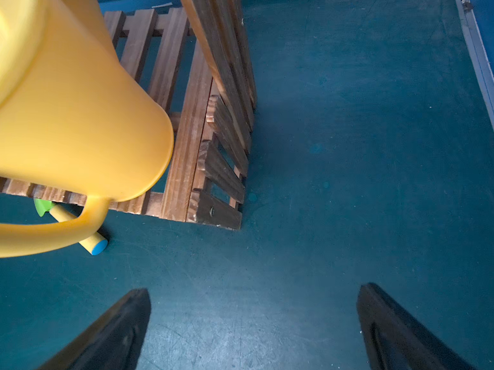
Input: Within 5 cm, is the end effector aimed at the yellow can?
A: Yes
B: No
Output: B
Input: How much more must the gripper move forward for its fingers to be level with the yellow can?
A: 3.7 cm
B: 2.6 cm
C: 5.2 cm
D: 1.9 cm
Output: A
